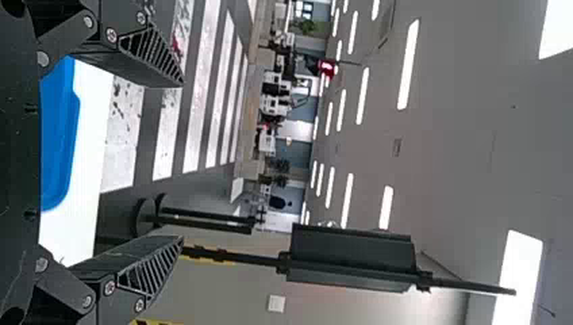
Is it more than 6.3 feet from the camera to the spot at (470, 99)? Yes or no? yes
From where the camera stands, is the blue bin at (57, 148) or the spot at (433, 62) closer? blue bin at (57, 148)
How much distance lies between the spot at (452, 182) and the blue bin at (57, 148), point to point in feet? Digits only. 10.2
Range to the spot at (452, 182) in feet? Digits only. 9.2
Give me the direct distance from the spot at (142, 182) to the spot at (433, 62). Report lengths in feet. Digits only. 11.4
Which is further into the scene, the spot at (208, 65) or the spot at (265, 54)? spot at (265, 54)
